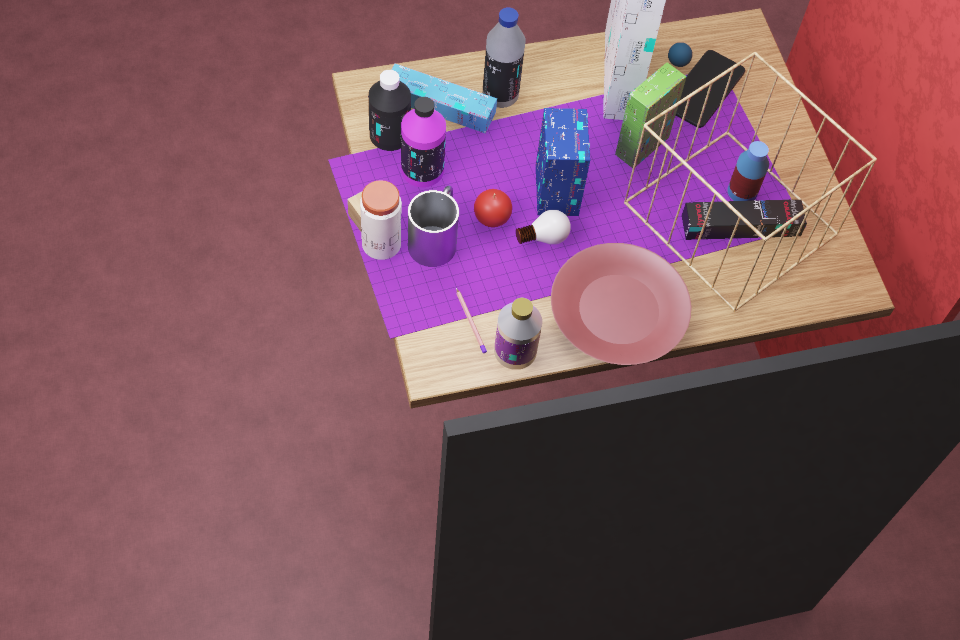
* **the bottle @ column 388, row 110 camera depth:** 6.9ft
* **3D distance between the jar @ column 381, row 220 and the point at column 606, row 347:** 1.3ft
* **farther object (the point at column 32, row 527 | the box @ column 645, row 109):** the point at column 32, row 527
* **depth of the jar @ column 381, row 220:** 6.5ft
